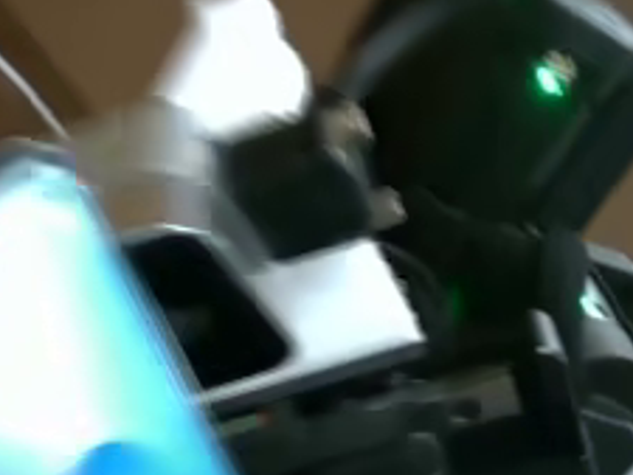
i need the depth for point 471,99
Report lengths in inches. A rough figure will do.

About 8 inches.

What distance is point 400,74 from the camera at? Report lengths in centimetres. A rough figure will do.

About 20 centimetres.

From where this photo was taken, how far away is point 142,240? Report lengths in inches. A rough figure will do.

About 5 inches.

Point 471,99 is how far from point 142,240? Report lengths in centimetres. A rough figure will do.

About 11 centimetres.

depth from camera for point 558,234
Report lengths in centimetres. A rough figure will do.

About 23 centimetres.

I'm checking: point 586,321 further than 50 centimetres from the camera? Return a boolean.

False

